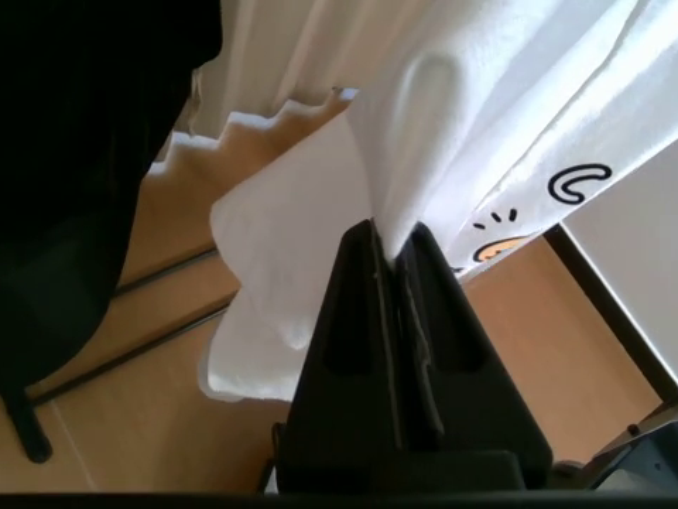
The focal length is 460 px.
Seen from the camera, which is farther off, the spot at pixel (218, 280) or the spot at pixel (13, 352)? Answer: spot at pixel (218, 280)
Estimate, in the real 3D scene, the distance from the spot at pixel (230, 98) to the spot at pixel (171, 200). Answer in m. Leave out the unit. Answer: 0.342
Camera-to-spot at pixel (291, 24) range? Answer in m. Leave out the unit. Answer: 1.178
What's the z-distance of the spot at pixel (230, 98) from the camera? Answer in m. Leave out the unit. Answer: 1.303
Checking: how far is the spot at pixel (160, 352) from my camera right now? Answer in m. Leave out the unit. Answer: 1.191
